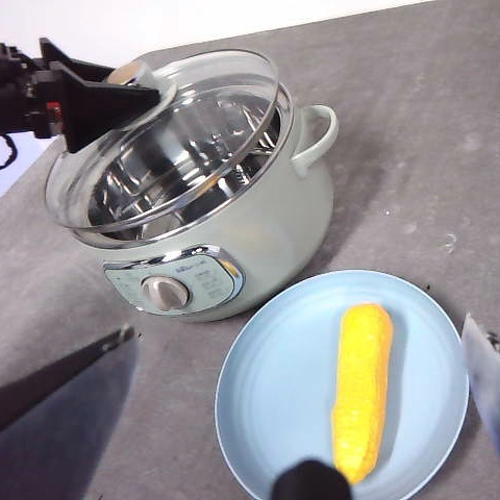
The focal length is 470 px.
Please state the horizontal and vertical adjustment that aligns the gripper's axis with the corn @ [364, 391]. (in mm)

You'd move 43 millimetres right and 143 millimetres down.

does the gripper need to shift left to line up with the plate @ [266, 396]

Yes

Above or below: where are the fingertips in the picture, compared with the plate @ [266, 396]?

In the picture, the fingertips are above the plate @ [266, 396].

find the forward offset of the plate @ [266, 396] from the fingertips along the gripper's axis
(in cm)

Close to 20.7 centimetres.

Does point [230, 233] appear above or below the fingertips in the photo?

In the photo, point [230, 233] is above the fingertips.

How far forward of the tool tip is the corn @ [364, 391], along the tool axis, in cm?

The corn @ [364, 391] is 15.9 centimetres ahead.

